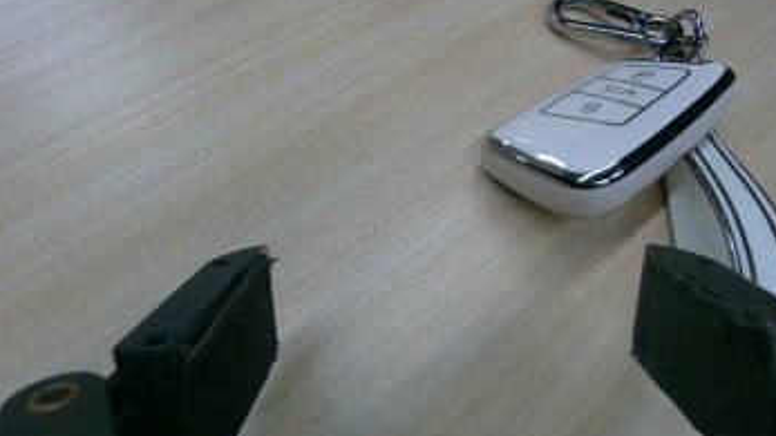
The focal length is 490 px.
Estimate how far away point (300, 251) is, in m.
0.125
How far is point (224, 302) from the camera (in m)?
0.075
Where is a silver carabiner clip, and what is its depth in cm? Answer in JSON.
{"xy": [654, 30], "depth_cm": 16.5}
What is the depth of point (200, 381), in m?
0.066
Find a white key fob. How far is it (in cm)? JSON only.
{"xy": [593, 141], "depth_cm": 11.9}
